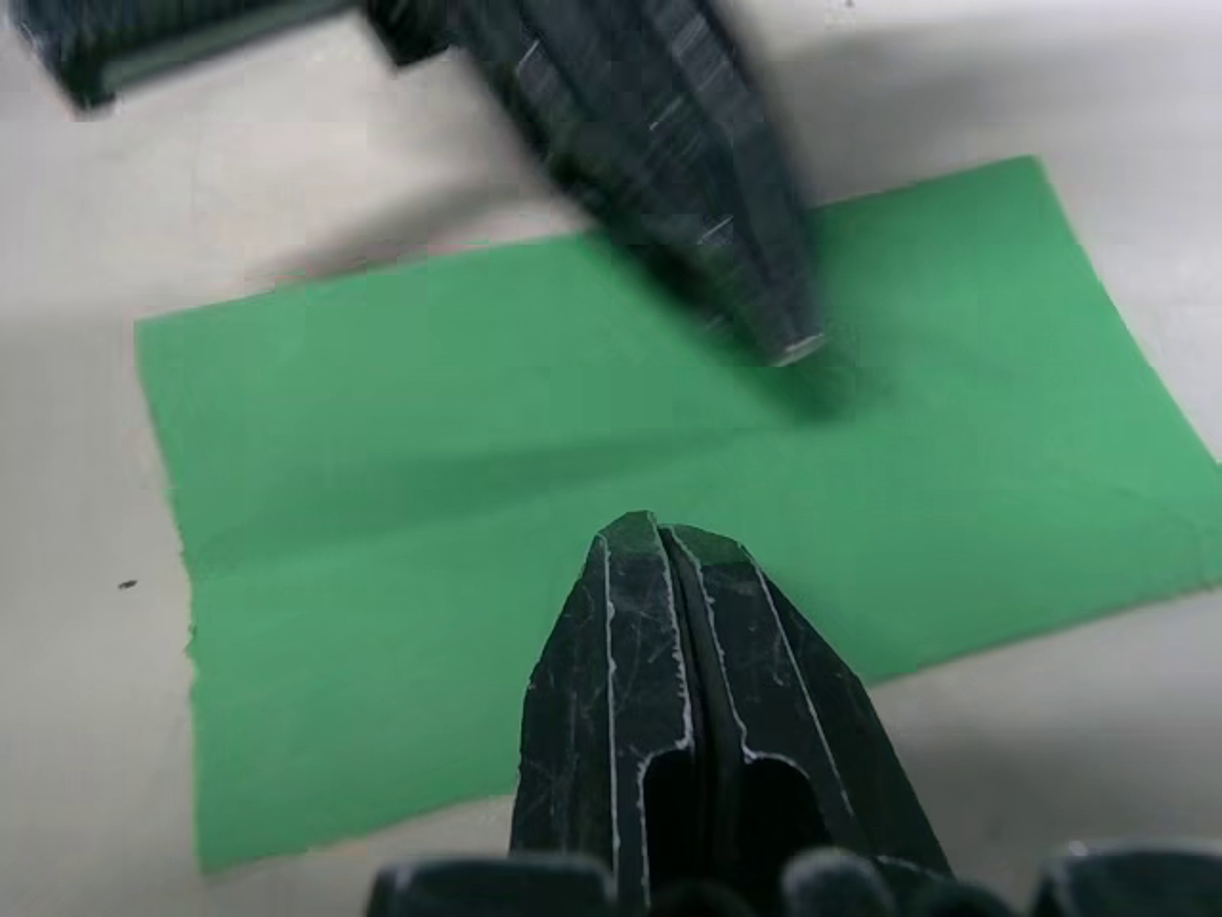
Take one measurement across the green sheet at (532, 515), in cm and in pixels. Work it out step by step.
Physical span ≈ 14.4 cm
Opposite edges: (194, 591), (1155, 376)
Span in the image = √((1155 - 194)² + (591 - 376)²) = 985 px
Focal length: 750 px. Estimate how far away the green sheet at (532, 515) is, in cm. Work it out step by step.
Distance = focal length · physical span / span in the image = 750 · 14.4 / 985 = 11.0 cm
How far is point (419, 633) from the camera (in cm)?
9.8
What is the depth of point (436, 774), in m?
0.090
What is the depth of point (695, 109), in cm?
9.2
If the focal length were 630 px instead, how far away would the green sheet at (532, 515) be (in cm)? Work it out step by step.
Distance = focal length · physical span / span in the image = 630 · 14.4 / 985 = 9.2 cm
